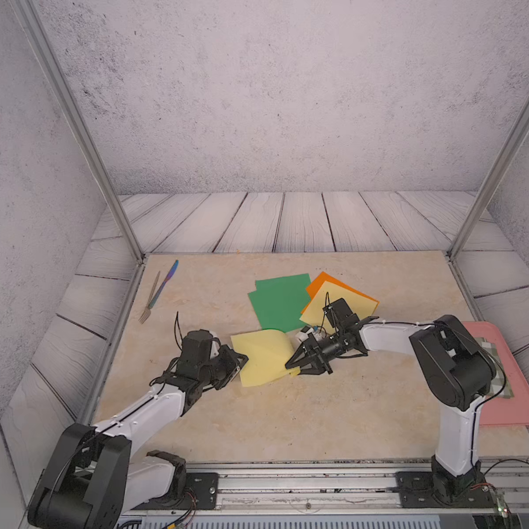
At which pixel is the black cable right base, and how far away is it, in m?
(489, 466), 0.754 m
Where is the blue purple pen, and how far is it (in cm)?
(174, 267), 121.2 cm
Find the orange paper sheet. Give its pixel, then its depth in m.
(312, 289), 1.142 m
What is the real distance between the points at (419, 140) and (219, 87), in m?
0.572
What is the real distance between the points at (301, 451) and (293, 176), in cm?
77.7
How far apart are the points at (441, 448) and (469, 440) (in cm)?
7.0
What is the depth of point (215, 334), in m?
1.019
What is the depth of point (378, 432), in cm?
83.1
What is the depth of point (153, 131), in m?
0.928
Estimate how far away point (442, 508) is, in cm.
71.8
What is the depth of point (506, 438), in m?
0.826
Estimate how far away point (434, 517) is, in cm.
71.7
